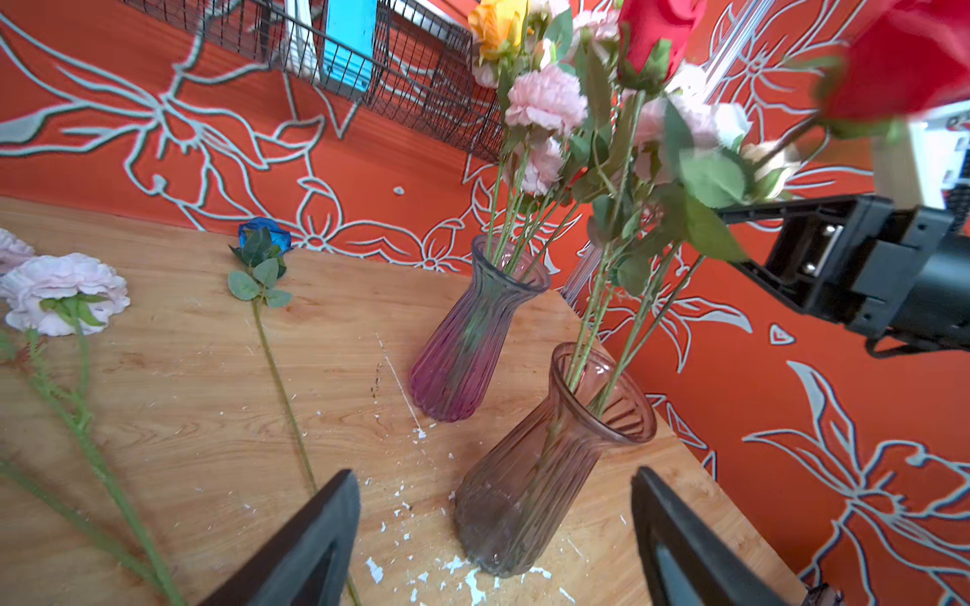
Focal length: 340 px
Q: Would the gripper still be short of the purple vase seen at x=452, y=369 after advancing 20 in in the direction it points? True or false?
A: False.
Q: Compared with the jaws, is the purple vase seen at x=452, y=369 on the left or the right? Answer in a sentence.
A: The lateral correction needed for the purple vase seen at x=452, y=369 is to the left.
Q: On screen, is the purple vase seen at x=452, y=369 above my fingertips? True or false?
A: True.
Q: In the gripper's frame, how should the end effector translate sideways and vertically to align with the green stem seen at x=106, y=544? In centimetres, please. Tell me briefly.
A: The gripper should go 27.0 cm left and 16.6 cm down.
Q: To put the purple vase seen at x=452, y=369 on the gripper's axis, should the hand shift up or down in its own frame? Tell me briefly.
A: You'd move down.
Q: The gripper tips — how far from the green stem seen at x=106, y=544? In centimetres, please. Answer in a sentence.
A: The gap from the gripper tips to the green stem seen at x=106, y=544 is around 32.6 cm.
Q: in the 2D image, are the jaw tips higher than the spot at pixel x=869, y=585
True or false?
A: True.
